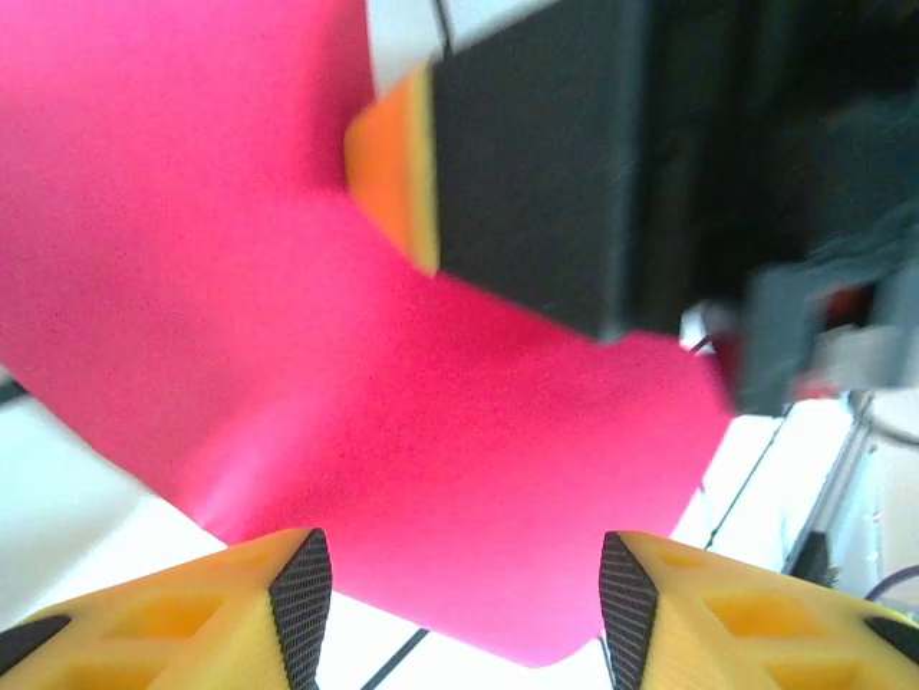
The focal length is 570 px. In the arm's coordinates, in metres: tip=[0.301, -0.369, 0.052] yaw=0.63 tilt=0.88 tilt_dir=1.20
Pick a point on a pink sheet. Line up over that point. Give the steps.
Pink sheet: pixel (208, 312)
Spot straight below the gripper: (311, 494)
Error right in the picture ≈ -0.022 m
Error up in the picture ≈ 0.041 m
Picture right, in the arm's axes = (cos(yaw), sin(yaw)) = (cos(0.63), sin(0.63)) = (0.808, 0.589)
Picture up, in the arm's axes = (-sin(yaw), cos(yaw)) = (-0.589, 0.808)
Move = error right × picture right + error up × picture up = -0.022 × (0.808, 0.589) + 0.041 × (-0.589, 0.808) = (-0.042, 0.020) m
New position = tip + move = (0.301, -0.369) + (-0.042, 0.020) = (0.259, -0.349) m
Distance to move = √((-0.042)² + 0.020²) = 0.047 m
Lined up to begin with (within 0.02 m)? 0.047 ≥ 0.02, so no
